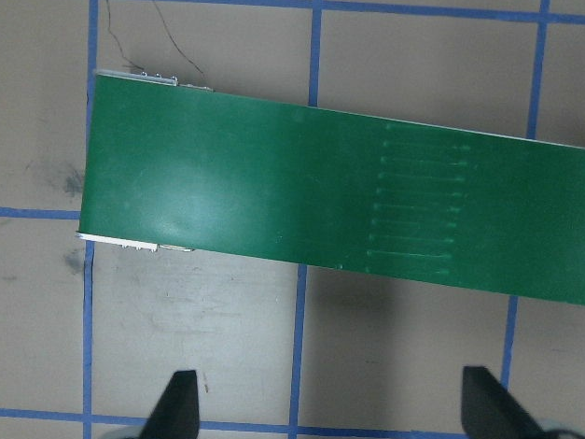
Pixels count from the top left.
true distance the spot at (133, 243) to the spot at (441, 138) (centimetres) = 30.9
true distance the spot at (357, 414) to the spot at (360, 412) (centimetres) = 0.4
true distance the spot at (276, 148) to the spot at (387, 47) (centimetres) = 17.9
